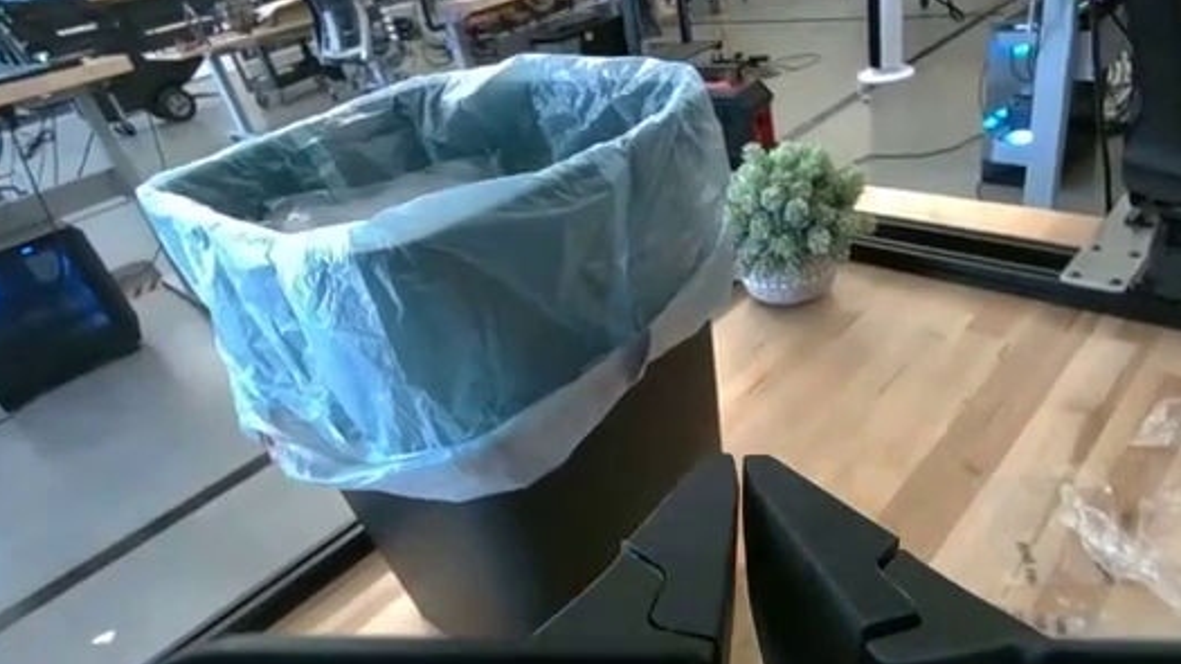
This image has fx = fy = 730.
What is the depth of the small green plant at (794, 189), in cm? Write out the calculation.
Actual size ≈ 11.1 cm
Opposite edges: (787, 143), (807, 263)
Size in the image = √((807 − 787)² + (263 − 143)²) = 122 px
Depth = focal length × actual size ÷ size in the image = 730 × 11.1 ÷ 122 = 66.4 cm
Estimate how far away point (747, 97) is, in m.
2.597
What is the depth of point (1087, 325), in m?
0.599
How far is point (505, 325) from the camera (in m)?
0.243
